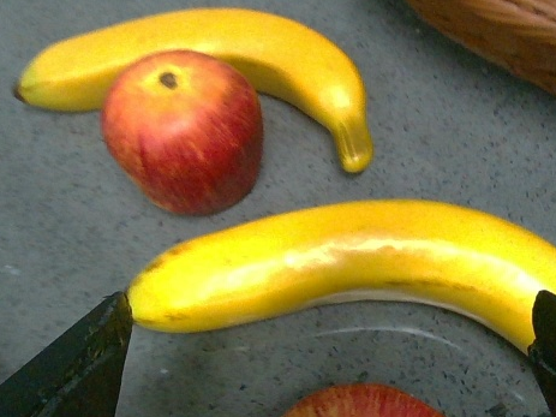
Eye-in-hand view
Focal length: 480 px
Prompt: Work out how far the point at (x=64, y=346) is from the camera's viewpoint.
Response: 8.1 cm

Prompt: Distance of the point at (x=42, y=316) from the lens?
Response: 20.9 cm

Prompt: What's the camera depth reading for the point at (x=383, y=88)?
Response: 27.0 cm

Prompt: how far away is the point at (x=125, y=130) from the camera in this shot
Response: 18.8 cm

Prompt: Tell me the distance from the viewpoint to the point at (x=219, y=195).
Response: 21.3 cm

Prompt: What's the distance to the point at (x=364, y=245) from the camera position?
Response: 18.0 cm

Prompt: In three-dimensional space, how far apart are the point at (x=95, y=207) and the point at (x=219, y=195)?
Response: 7.0 cm

